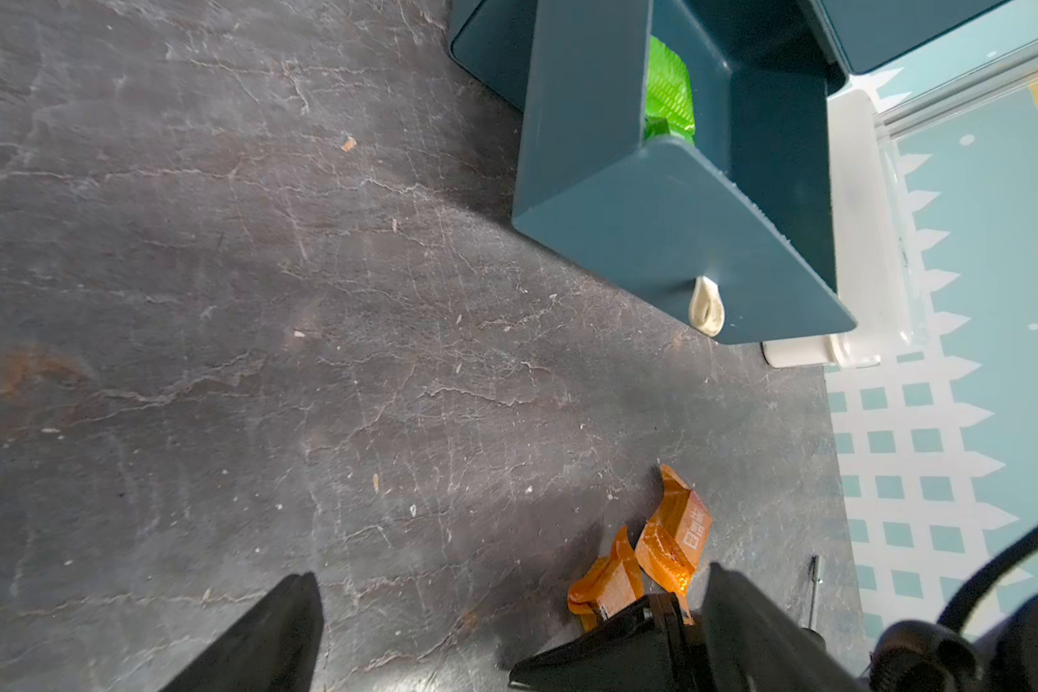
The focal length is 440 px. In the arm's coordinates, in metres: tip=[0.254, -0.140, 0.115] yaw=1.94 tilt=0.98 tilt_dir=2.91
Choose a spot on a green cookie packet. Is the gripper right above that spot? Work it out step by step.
Green cookie packet: pixel (671, 110)
Where the gripper would land: (333, 555)
Offset right in the image ≈ 0.115 m
Offset up in the image ≈ 0.198 m
Image right, in the arm's axes = (cos(yaw), sin(yaw)) = (cos(1.94), sin(1.94)) = (-0.361, 0.933)
Image up, in the arm's axes = (-sin(yaw), cos(yaw)) = (-0.933, -0.361)
Move = offset right × image right + offset up × image up = 0.115 × (-0.361, 0.933) + 0.198 × (-0.933, -0.361) = (-0.226, 0.036) m
New position = tip + move = (0.254, -0.140) + (-0.226, 0.036) = (0.028, -0.104) m
Length of the move = √((-0.226)² + 0.036²) = 0.229 m
Lined up (within 0.02 m)? 0.229 ≥ 0.02, so no
